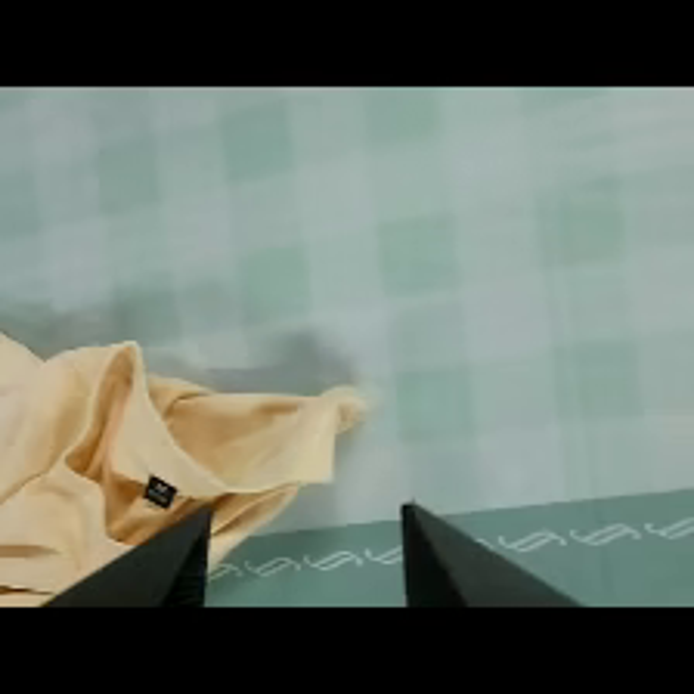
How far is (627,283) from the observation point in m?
0.351

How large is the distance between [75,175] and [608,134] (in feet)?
0.955

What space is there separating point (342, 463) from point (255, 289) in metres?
0.108

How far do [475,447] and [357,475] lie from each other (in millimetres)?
65

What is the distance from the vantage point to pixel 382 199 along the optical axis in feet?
1.233

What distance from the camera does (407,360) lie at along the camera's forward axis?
1.250ft

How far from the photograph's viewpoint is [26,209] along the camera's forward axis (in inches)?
16.76

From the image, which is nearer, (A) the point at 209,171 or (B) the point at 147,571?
(B) the point at 147,571

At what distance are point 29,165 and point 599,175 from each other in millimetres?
318

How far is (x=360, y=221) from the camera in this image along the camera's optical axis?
0.380m

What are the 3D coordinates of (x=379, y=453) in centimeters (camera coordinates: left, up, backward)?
(-4.3, -3.7, -38.8)

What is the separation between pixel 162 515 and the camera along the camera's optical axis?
0.407m

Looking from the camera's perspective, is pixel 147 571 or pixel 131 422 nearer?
pixel 147 571

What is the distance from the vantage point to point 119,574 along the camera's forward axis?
0.472 feet

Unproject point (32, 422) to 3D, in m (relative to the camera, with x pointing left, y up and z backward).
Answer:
(0.161, -0.022, -0.425)

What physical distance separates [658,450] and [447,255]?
14.4 centimetres

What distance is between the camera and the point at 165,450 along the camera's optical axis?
15.18 inches

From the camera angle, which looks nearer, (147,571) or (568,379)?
(147,571)

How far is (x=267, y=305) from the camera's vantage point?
397 millimetres

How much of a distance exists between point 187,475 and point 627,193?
26.5cm

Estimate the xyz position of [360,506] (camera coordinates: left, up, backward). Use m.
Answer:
(-0.033, -0.067, -0.392)
